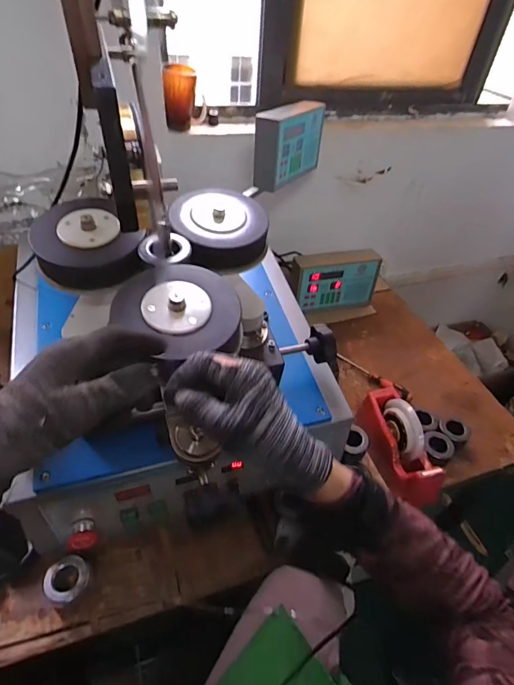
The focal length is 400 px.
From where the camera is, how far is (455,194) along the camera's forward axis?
138.6 cm

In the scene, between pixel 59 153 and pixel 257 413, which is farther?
pixel 59 153

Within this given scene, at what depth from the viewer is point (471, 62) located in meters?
1.100

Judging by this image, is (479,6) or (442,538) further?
(479,6)

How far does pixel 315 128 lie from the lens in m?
0.934

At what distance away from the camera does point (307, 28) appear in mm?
955

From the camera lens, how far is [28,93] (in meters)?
0.781

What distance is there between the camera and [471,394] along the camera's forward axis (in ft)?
2.885

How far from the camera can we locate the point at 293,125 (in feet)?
2.781

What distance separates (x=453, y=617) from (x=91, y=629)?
0.486 metres

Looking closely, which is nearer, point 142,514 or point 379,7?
point 142,514

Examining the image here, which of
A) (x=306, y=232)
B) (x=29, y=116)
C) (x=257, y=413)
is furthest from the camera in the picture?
(x=306, y=232)

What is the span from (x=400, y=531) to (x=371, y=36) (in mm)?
1124

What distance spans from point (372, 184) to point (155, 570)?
1.095 meters

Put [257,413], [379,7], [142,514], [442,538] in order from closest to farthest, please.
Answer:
[257,413] < [442,538] < [142,514] < [379,7]

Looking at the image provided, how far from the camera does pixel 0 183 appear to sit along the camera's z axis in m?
0.834

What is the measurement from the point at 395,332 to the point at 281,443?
810 mm

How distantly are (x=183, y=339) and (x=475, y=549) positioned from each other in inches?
52.54

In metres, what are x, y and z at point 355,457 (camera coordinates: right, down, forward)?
(0.176, 0.206, 0.706)

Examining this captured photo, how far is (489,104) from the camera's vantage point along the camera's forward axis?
1231mm

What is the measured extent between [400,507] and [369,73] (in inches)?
43.18

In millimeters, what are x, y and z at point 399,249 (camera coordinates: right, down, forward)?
(505, -330, 1397)

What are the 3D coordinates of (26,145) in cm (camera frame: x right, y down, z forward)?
(-48.0, -41.2, 82.5)
